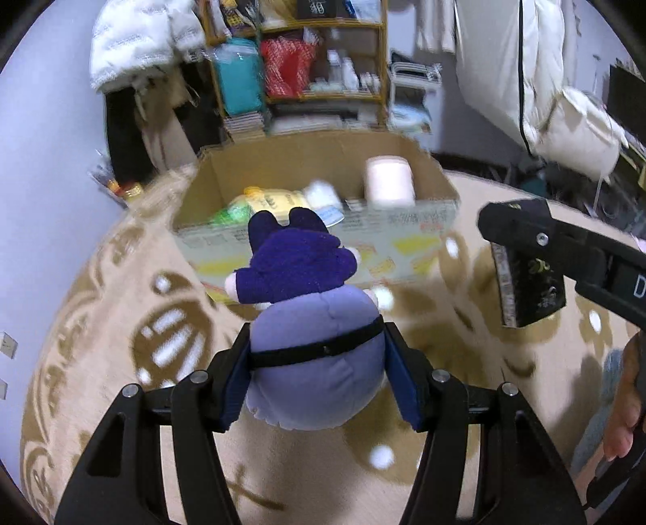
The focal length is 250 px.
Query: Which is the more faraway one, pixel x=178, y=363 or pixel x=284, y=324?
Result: Pixel x=178, y=363.
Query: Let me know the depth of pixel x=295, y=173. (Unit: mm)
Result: About 296mm.
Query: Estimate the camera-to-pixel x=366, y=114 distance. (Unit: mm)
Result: About 932mm.
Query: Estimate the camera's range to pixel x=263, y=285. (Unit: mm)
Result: About 106mm.
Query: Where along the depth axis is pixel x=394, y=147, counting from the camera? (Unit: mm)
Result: About 282mm.
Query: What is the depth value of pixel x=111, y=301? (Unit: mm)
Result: About 241mm.
